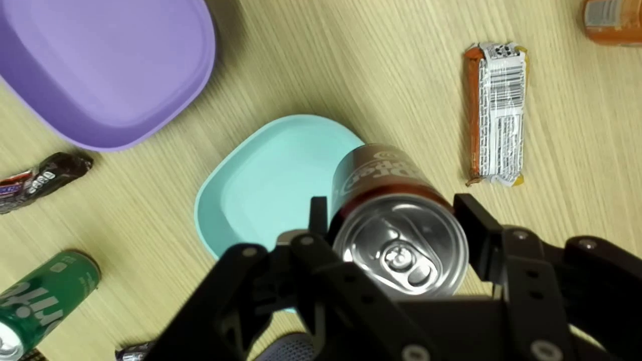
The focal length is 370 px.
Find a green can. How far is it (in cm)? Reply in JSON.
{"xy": [50, 296], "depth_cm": 34.6}
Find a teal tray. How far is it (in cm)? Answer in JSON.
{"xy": [271, 186], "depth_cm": 35.6}
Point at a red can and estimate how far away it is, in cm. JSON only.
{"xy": [398, 221], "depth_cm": 14.4}
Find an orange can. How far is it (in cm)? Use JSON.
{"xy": [616, 22], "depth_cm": 25.1}
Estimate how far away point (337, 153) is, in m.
0.34
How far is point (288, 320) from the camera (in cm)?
42.1
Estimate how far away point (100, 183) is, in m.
0.37
